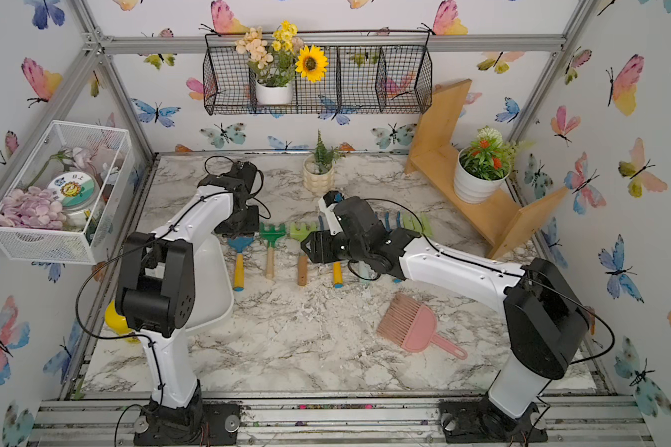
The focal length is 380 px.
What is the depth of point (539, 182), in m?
1.107
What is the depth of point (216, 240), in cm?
95.5
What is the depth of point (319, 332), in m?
0.872
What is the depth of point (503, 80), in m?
1.040
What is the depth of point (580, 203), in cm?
93.8
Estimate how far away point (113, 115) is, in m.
1.075
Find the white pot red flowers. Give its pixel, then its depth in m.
(484, 164), 0.898 m
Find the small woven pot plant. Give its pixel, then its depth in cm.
(318, 169), 112.7 cm
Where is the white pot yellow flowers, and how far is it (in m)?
(274, 63), 0.885 m
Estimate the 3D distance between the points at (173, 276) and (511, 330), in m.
0.447
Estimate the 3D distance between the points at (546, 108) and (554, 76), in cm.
10.5
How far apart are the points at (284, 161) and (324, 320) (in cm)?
53.9
